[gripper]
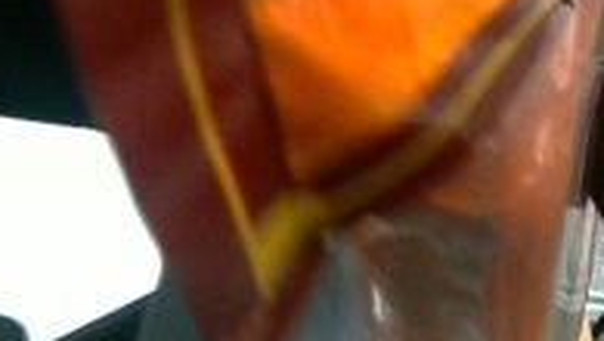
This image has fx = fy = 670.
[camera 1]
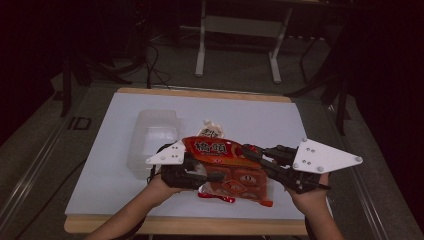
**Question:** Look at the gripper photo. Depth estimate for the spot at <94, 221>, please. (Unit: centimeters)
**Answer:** 47.2 centimeters

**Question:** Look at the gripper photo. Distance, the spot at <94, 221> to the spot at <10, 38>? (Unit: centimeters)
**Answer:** 103.2 centimeters

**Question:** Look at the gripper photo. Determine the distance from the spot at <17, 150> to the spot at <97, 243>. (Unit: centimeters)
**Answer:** 14.8 centimeters

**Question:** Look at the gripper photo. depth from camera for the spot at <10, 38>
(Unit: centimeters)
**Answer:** 137.5 centimeters

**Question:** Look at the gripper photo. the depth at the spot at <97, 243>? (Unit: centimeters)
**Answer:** 45.2 centimeters

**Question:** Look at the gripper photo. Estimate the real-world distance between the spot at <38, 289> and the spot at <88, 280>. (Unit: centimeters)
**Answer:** 2.5 centimeters

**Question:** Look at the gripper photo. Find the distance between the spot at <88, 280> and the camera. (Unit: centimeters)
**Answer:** 42.1 centimeters

